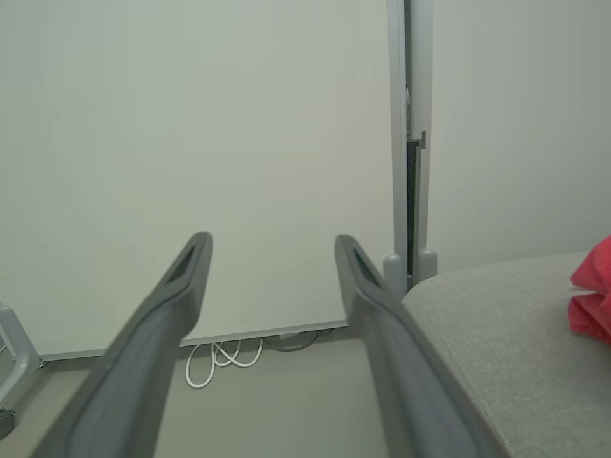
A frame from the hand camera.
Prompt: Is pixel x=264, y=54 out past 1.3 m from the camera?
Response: Nope.

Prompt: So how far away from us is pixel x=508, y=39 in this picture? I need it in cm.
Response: About 56.0 cm.

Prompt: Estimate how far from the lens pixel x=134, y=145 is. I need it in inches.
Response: About 22.6 in.

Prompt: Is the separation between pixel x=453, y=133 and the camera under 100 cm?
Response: Yep.

